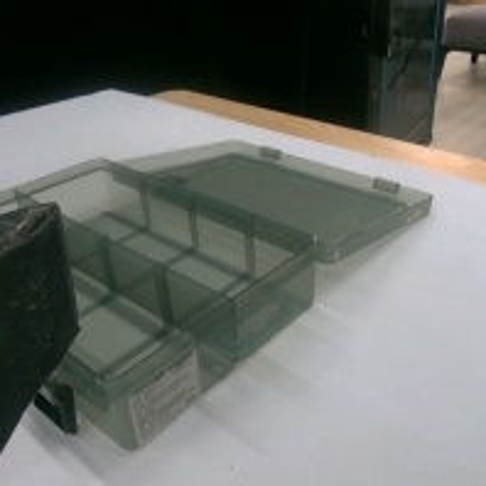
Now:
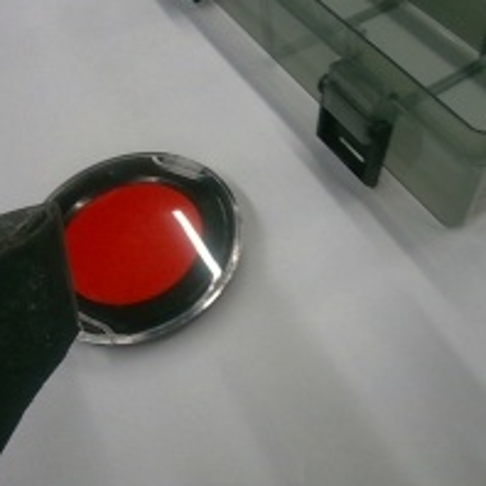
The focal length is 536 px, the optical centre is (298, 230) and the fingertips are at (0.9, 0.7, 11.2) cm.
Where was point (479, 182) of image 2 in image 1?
[131, 411]
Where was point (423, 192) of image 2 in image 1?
[114, 429]
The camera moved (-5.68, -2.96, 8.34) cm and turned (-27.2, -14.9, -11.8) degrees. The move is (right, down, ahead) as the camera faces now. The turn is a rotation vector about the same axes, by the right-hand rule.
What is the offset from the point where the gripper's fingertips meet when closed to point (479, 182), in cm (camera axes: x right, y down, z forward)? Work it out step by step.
In image 1: (131, 411)
Lens distortion: small
Without the rotation = (131, 411) rotated by (27.2, 14.9, 11.8) degrees = (275, 127)
Disparity in x = 275 − 479 = -204 px
Pixels from centre = 275 − 298 = -23 px
Depth = (focal length × move right − pixels from centre × move ahead) / disparity = (536 × (-5.68) − (-23) × 8.34) / (-204) = (-3044.48 − (-191.82)) / (-204) = -2852.66 / (-204) = 14.0 cm
Right of the camera = (x − centre x) × depth / focal length = (479 − 298) × 14.0 / 536 = 4.7 cm
Down from the camera = (y − centre y) × depth / focal length = (182 − 230) × 14.0 / 536 = -1.3 cm
Offset = (right, down, depth) − fingertips = (4.7, -1.3, 14.0) − (0.9, 0.7, 11.2) = (3.8, -2.0, 2.8) cm
Would the fingertips close on that exact spot? no
